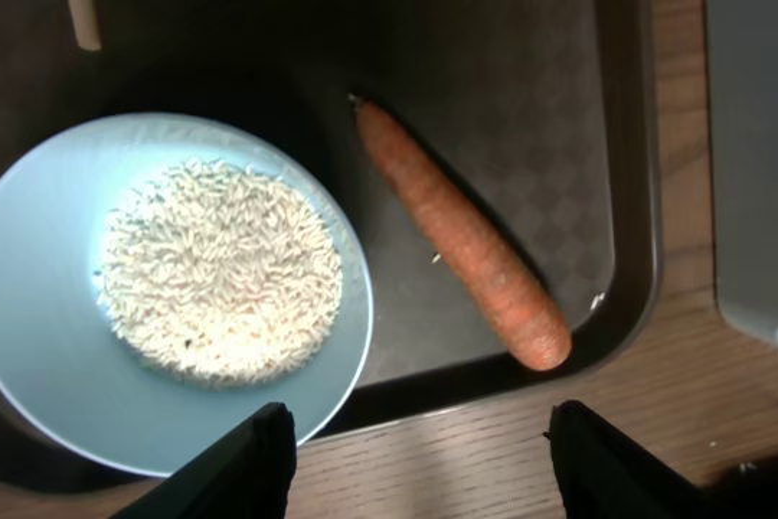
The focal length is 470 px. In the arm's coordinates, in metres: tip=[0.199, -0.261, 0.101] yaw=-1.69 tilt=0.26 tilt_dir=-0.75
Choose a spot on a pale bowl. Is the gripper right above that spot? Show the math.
Pale bowl: at (12, 362)
Spot straight below the gripper: (376, 278)
Error right in the picture ≈ -0.117 m
Error up in the picture ≈ -0.011 m
Picture right, in the arm's axes = (cos(yaw), sin(yaw)) = (cos(-1.69), sin(-1.69)) = (-0.119, -0.993)
Picture up, in the arm's axes = (-sin(yaw), cos(yaw)) = (0.993, -0.119)
Move = error right × picture right + error up × picture up = -0.117 × (-0.119, -0.993) + (-0.011) × (0.993, -0.119) = (0.003, 0.117) m
New position = tip + move = (0.199, -0.261) + (0.003, 0.117) = (0.202, -0.144) m
Length of the move = √(0.003² + 0.117²) = 0.117 m
Lined up (within 0.02 m)? 0.117 ≥ 0.02, so no
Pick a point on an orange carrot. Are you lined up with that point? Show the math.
Orange carrot: at (458, 238)
Spot straight below the gripper: (376, 278)
Error right in the picture ≈ 0.030 m
Error up in the picture ≈ 0.022 m
Picture right, in the arm's axes = (cos(yaw), sin(yaw)) = (cos(-1.69), sin(-1.69)) = (-0.119, -0.993)
Picture up, in the arm's axes = (-sin(yaw), cos(yaw)) = (0.993, -0.119)
Move = error right × picture right + error up × picture up = 0.030 × (-0.119, -0.993) + 0.022 × (0.993, -0.119) = (0.018, -0.032) m
New position = tip + move = (0.199, -0.261) + (0.018, -0.032) = (0.217, -0.293) m
Length of the move = √(0.018² + (-0.032)²) = 0.037 m
Lined up (within 0.02 m)? 0.037 ≥ 0.02, so no
